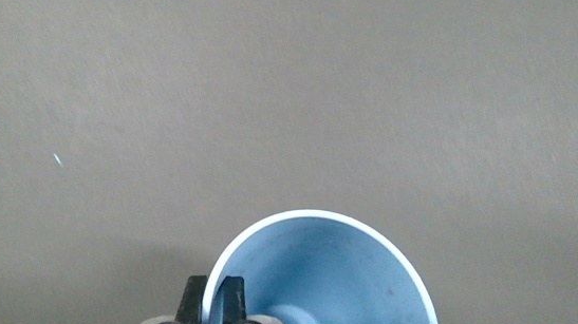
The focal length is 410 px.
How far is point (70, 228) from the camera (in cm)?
26.6
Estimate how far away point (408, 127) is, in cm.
27.8
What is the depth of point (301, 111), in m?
0.278
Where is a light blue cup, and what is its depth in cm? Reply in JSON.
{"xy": [316, 269], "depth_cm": 19.8}
